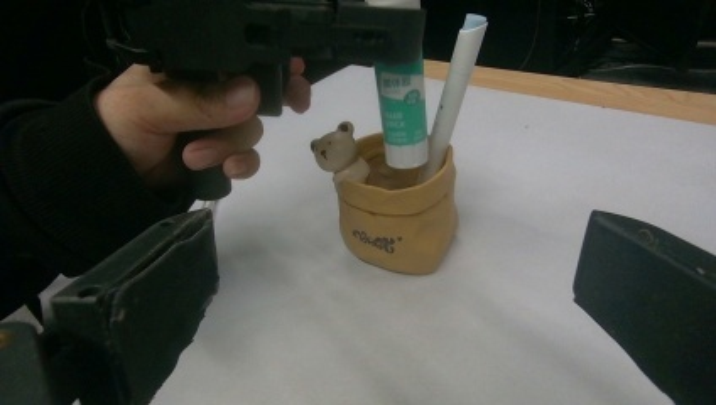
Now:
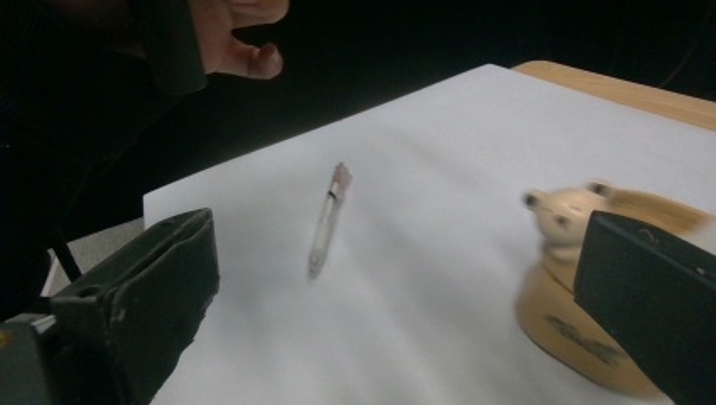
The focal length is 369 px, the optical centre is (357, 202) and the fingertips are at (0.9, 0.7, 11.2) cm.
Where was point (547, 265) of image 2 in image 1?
[337, 191]
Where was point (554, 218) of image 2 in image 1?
[320, 153]
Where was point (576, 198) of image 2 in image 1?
[333, 137]
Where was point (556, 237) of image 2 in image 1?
[325, 166]
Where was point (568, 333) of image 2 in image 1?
[365, 238]
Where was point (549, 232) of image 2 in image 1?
[322, 163]
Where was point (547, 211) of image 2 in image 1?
[318, 150]
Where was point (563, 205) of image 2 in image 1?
[324, 142]
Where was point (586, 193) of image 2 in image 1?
[339, 132]
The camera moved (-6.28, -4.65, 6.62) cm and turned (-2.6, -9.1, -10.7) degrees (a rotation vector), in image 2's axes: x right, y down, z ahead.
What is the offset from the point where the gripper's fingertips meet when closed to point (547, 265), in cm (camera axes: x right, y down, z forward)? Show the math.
In image 1: (337, 191)
Lens distortion: small
Corrected for the turn = (337, 191) rotated by (2.6, 9.1, 10.7) degrees = (399, 176)
Disparity in x = 399 - 547 = -148 px
Pixels from centre = 399 - 357 = 42 px
Depth = (focal length * move right - pixels from centre * move ahead) / disparity = (369 * (-6.28) - 42 * 6.62) / (-148) = (-2317.32 - 278.04) / (-148) = -2595.36 / (-148) = 17.5 cm
Right of the camera ~ 9.1 cm
Down from the camera ~ 3.1 cm
Offset = (right, down, depth) - fingertips = (9.1, 3.1, 17.5) - (0.9, 0.7, 11.2) = (8.2, 2.4, 6.3) cm
If I closed now, would that point be between the fingertips? no
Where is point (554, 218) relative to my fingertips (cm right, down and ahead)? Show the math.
In image 1: (320, 153)
Lens distortion: small
Corrected for the turn = (320, 153) rotated by (2.6, 9.1, 10.7) degrees = (390, 135)
Disparity in x = 390 - 554 = -164 px
Pixels from centre = 390 - 357 = 33 px
Depth = (focal length * move right - pixels from centre * move ahead) / disparity = (369 * (-6.28) - 33 * 6.62) / (-164) = (-2317.32 - 218.46) / (-164) = -2535.78 / (-164) = 15.5 cm
Right of the camera = (x - centre x) * depth / focal length = (554 - 357) * 15.5 / 369 = 8.3 cm
Down from the camera = (y - centre y) * depth / focal length = (218 - 202) * 15.5 / 369 = 0.7 cm
Offset = (right, down, depth) - fingertips = (8.3, 0.7, 15.5) - (0.9, 0.7, 11.2) = (7.4, 0.0, 4.3) cm
If I closed now, would that point be between the fingertips? no
